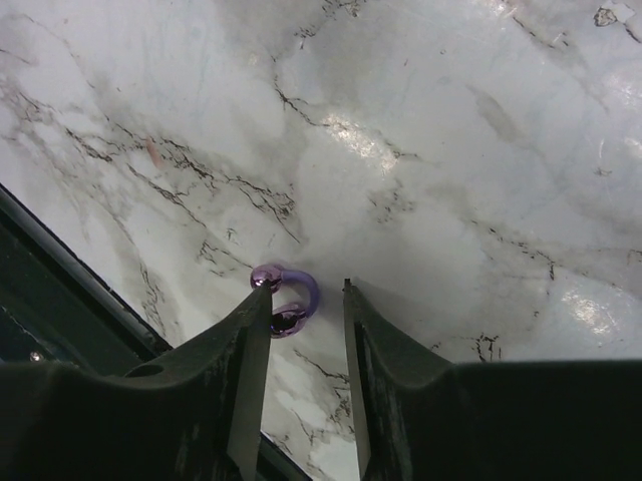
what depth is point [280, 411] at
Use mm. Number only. 193
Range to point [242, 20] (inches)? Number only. 5.2
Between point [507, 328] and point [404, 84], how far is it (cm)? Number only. 8.6
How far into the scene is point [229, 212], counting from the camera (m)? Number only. 0.164
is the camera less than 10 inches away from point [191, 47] yes
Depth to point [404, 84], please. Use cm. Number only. 11.9
